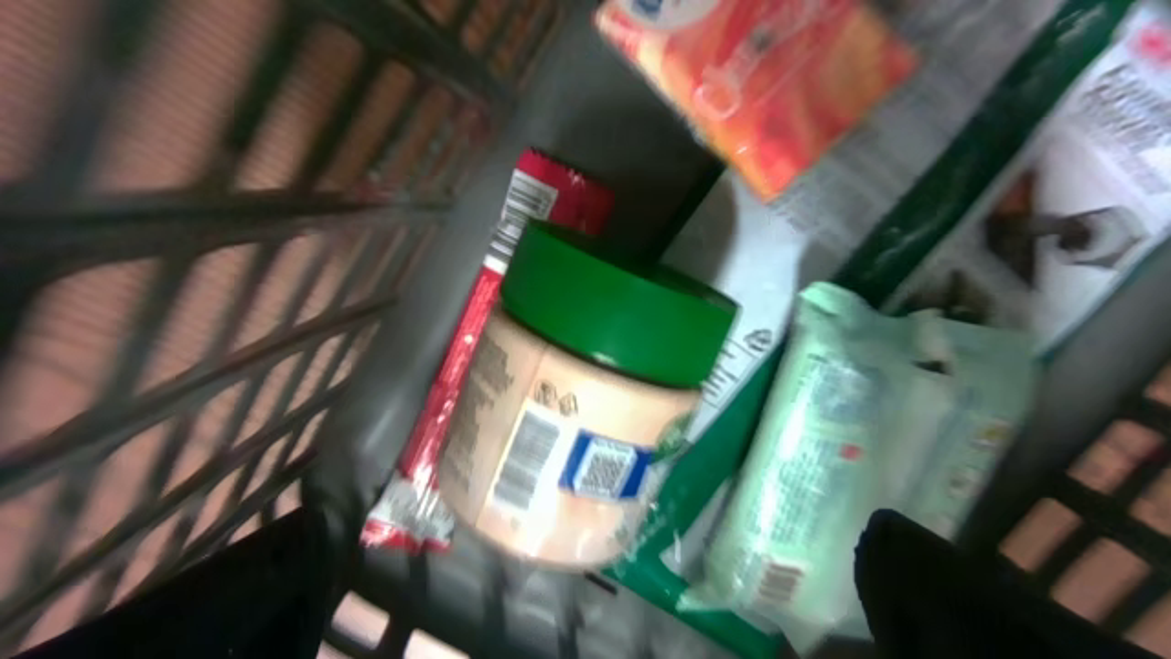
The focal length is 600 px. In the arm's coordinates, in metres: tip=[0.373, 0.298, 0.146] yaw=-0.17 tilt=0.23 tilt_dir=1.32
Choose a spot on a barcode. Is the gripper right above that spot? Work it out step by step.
Barcode: at (538, 432)
Going straight down, the gripper lands at: (583, 419)
Error right in the image ≈ -0.011 m
Error up in the image ≈ -0.004 m
Image right, in the arm's axes = (cos(yaw), sin(yaw)) = (cos(-0.17), sin(-0.17)) = (0.986, -0.169)
Image up, in the arm's axes = (-sin(yaw), cos(yaw)) = (0.169, 0.986)
Move = error right · image right + error up · image up = -0.011 · (0.986, -0.169) + (-0.004) · (0.169, 0.986) = (-0.012, -0.002) m
Goal = tip + move = (0.373, 0.298) + (-0.012, -0.002) = (0.361, 0.296) m
Distance to move = √((-0.012)² + (-0.002)²) = 0.012 m
Lined up (within 0.02 m)? 0.012 < 0.02, so yes
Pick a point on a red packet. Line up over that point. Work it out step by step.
Red packet: at (555, 194)
Going straight down, the gripper lands at: (583, 419)
Error right in the image ≈ -0.009 m
Error up in the image ≈ 0.054 m
Image right, in the arm's axes = (cos(yaw), sin(yaw)) = (cos(-0.17), sin(-0.17)) = (0.986, -0.169)
Image up, in the arm's axes = (-sin(yaw), cos(yaw)) = (0.169, 0.986)
Move = error right · image right + error up · image up = -0.009 · (0.986, -0.169) + 0.054 · (0.169, 0.986) = (0.000, 0.055) m
Goal = tip + move = (0.373, 0.298) + (0.000, 0.055) = (0.373, 0.353) m
Distance to move = √(0.000² + 0.055²) = 0.055 m
Lined up before the move (within 0.02 m)? 0.055 ≥ 0.02, so no
